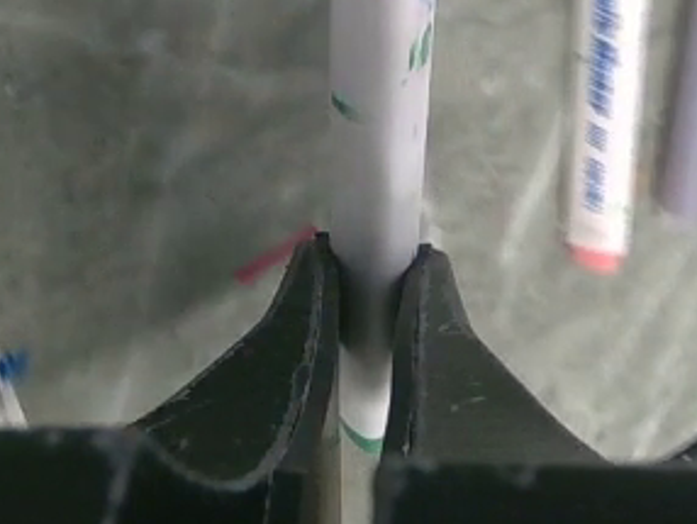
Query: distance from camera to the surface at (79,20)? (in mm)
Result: approximately 128 millimeters
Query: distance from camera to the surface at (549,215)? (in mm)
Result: approximately 201 millimeters
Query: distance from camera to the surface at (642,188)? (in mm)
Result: approximately 215 millimeters
